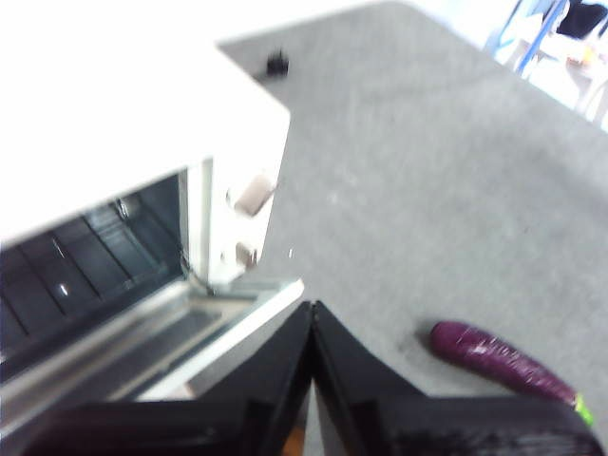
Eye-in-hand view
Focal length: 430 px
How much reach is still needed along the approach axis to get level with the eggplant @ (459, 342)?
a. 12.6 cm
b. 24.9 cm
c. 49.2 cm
b
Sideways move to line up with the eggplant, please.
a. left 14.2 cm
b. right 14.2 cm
b
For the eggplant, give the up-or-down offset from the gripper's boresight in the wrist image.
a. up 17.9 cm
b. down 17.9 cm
b
